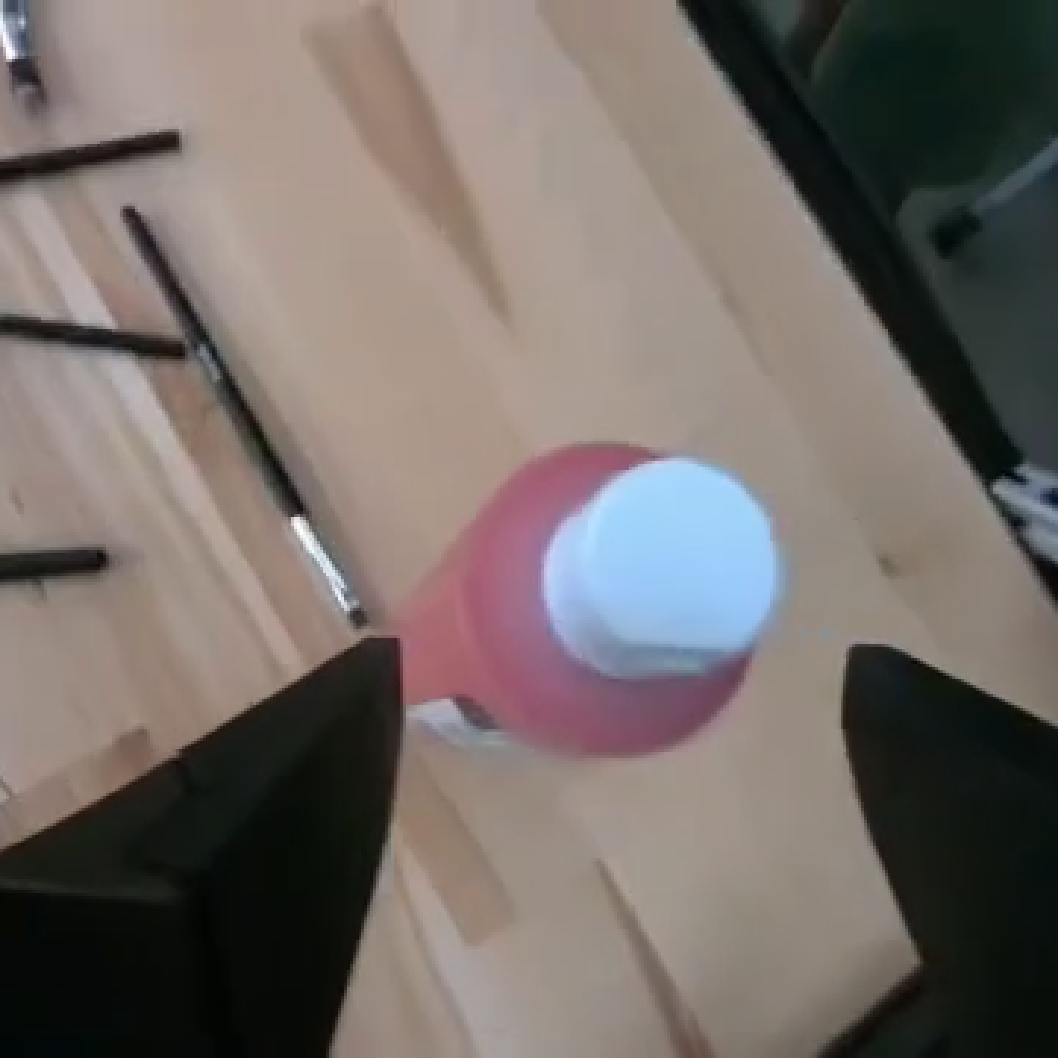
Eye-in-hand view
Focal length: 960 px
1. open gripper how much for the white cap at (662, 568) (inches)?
1.3in
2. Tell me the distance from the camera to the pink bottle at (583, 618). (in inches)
5.0in
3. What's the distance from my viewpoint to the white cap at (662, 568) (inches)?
4.8in
